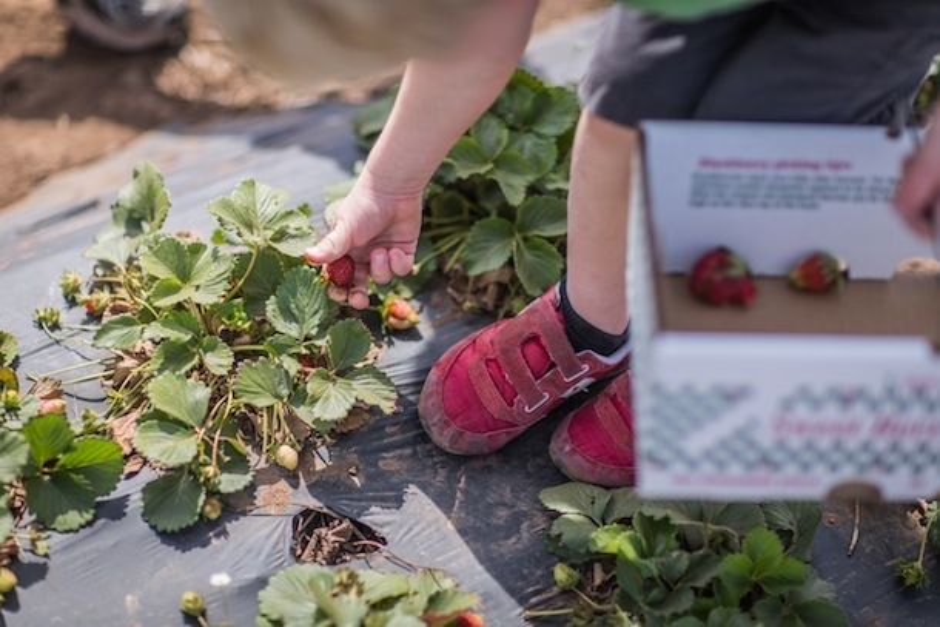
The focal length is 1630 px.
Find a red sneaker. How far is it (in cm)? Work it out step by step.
Pixel: (507, 379)
Edge pixels: (424, 425), (624, 347)
Size in pixels = √((624 − 424)² + (425 − 347)²) = 215 px
True size ≈ 14.9 cm
Distance = focal length × true size ÷ size in pixels = 1630 × 14.9 ÷ 215 = 113.0 cm
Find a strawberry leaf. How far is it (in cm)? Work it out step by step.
Pixel: (264, 219)
Edge pixels: (211, 201), (315, 242)
Size in pixels = √((315 − 211)² + (242 − 201)²) = 112 px
True size ≈ 8.0 cm
Distance = focal length × true size ÷ size in pixels = 1630 × 8.0 ÷ 112 = 116.4 cm
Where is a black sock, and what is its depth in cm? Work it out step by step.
Pixel: (587, 330)
Edge pixels: (560, 299), (615, 352)
Size in pixels = √((615 − 560)² + (352 − 299)²) = 76 px
True size ≈ 5.2 cm
Distance = focal length × true size ÷ size in pixels = 1630 × 5.2 ÷ 76 = 111.5 cm
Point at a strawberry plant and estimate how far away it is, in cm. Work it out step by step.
Pixel: (218, 344)
Edge pixels: (150, 165), (248, 482)
Size in pixels = √((248 − 150)² + (482 − 165)²) = 332 px
True size ≈ 23.1 cm
Distance = focal length × true size ÷ size in pixels = 1630 × 23.1 ÷ 332 = 113.4 cm
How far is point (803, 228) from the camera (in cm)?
92.9
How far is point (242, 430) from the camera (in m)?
1.130
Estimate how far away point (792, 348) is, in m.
0.840
